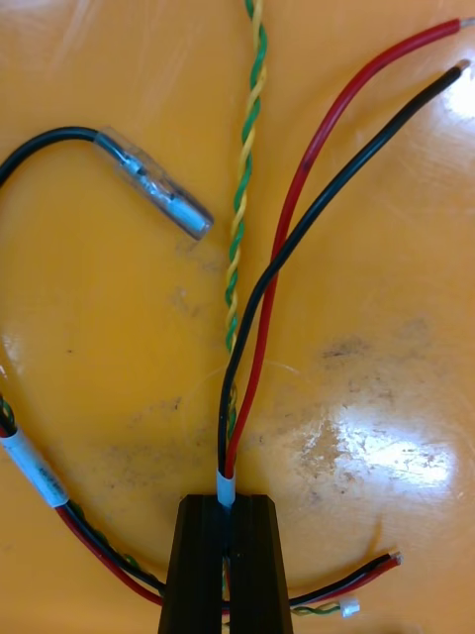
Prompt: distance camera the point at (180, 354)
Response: 8.0 cm

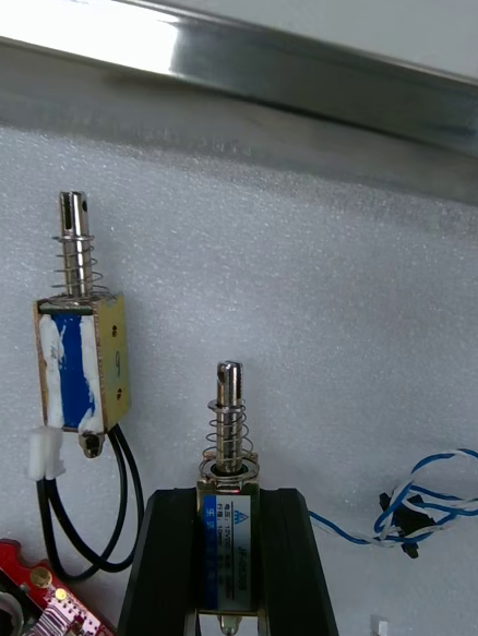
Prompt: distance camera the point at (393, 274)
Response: 10.7 cm

